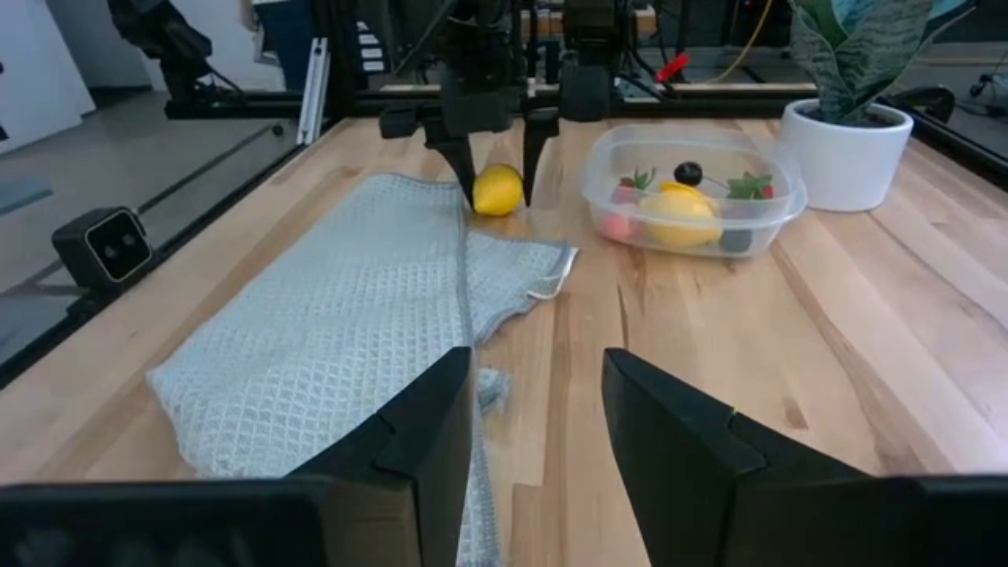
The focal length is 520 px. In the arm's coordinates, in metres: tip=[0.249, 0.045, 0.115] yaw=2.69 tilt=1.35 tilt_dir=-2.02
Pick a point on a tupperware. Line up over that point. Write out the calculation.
Tupperware: at (692, 192)
Spot straight below the gripper: below the picture
Error right in the picture ≈ 0.127 m
Error up in the picture ≈ 0.272 m
Picture right, in the arm's axes = (cos(yaw), sin(yaw)) = (cos(2.69), sin(2.69)) = (-0.900, 0.436)
Picture up, in the arm's axes = (-sin(yaw), cos(yaw)) = (-0.436, -0.900)
Move = error right × picture right + error up × picture up = 0.127 × (-0.900, 0.436) + 0.272 × (-0.436, -0.900) = (-0.233, -0.189) m
Goal = tip + move = (0.249, 0.045) + (-0.233, -0.189) = (0.016, -0.144) m
Distance to move = √((-0.233)² + (-0.189)²) = 0.300 m
Already lined up (within 0.02 m)? 0.300 ≥ 0.02, so no
